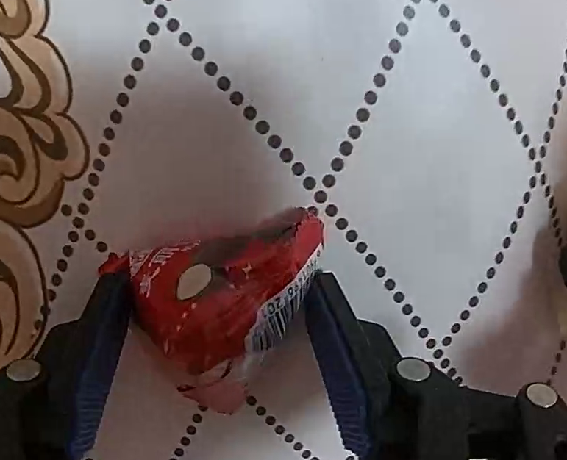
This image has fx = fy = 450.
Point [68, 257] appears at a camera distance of 113 mm.
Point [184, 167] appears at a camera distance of 112 mm.
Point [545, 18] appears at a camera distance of 123 mm.
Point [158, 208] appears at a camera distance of 114 mm.
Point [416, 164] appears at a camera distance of 121 mm.
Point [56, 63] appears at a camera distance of 100 mm.
